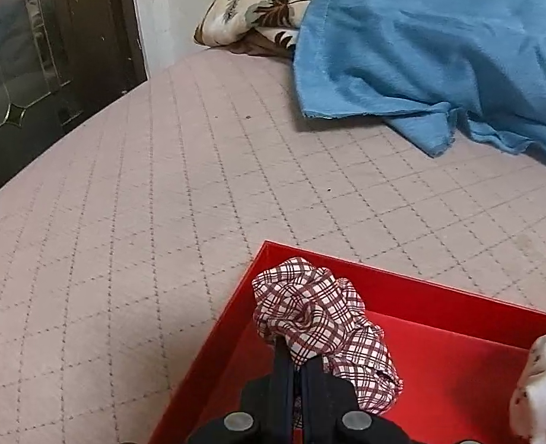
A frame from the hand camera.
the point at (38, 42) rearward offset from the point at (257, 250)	14.9 inches
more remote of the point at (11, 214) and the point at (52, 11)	the point at (52, 11)
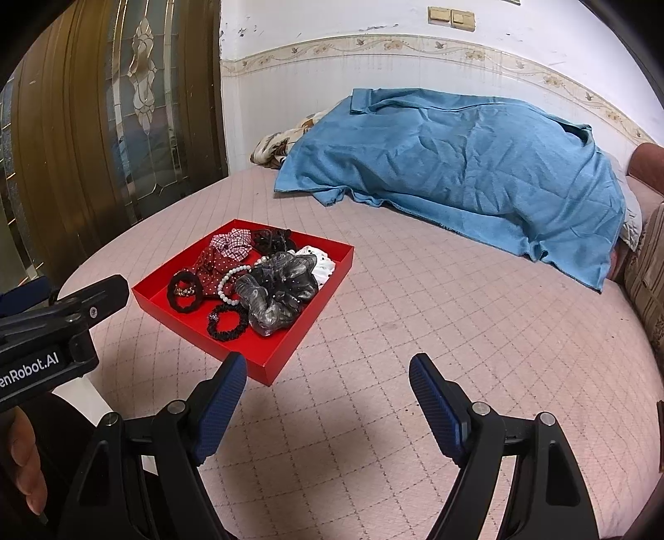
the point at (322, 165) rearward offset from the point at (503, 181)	7.5 inches
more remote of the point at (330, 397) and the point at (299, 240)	the point at (299, 240)
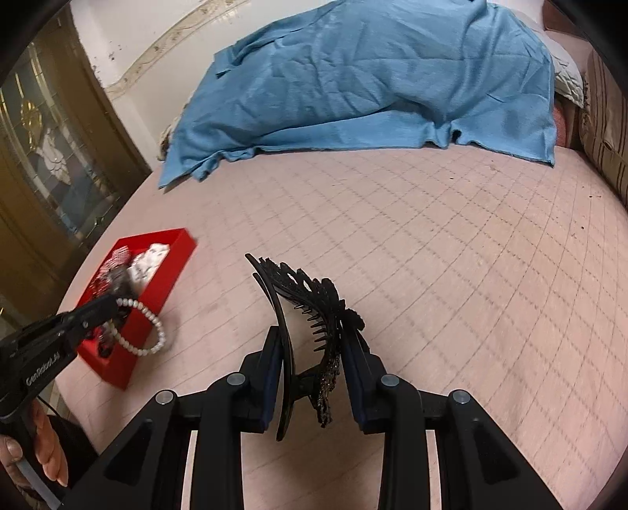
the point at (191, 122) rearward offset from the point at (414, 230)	11.1 inches
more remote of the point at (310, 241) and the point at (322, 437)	the point at (310, 241)
